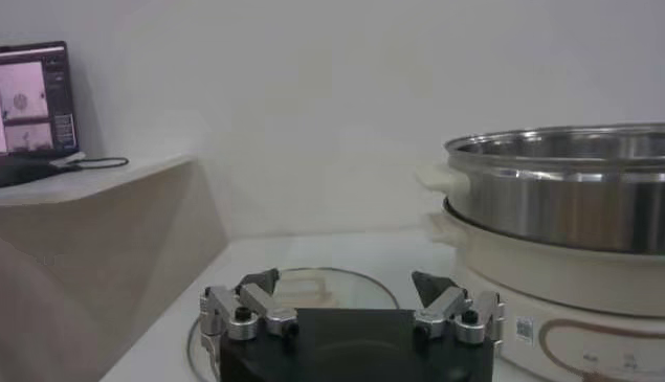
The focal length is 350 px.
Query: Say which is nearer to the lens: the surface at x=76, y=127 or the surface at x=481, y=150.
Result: The surface at x=481, y=150 is nearer.
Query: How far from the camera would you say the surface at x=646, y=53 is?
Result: 0.624 metres, roughly.
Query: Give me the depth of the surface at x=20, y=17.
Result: 0.713 metres.
